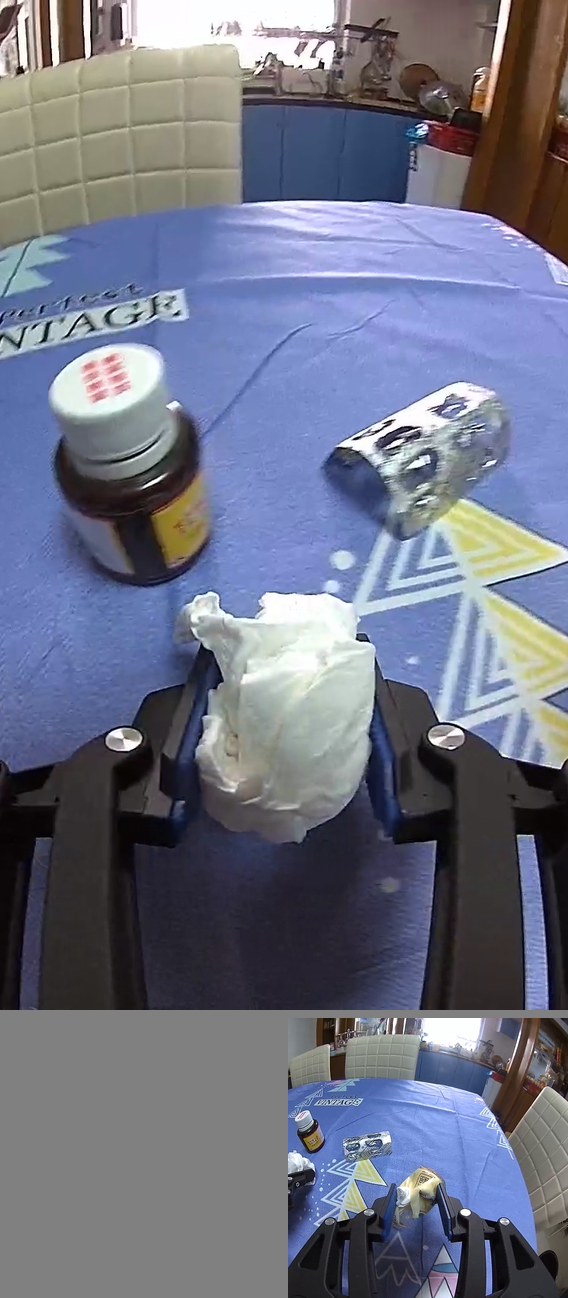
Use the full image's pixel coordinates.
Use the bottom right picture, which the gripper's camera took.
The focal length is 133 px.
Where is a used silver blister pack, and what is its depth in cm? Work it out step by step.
Location: (367, 1147)
Edges: (365, 1134), (370, 1159)
Size in the image = sqrt((370 - 365)**2 + (1159 - 1134)**2) = 25 px
Physical size ~ 3.8 cm
Distance from the camera = focal length * physical size / size in the image = 133 * 3.8 / 25 = 20.2 cm
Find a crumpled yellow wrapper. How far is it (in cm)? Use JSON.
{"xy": [422, 1187], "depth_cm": 11.6}
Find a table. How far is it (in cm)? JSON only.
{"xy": [438, 1108], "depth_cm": 31.2}
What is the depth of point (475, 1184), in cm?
18.3
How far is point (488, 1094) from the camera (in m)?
1.57
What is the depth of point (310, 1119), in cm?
15.7
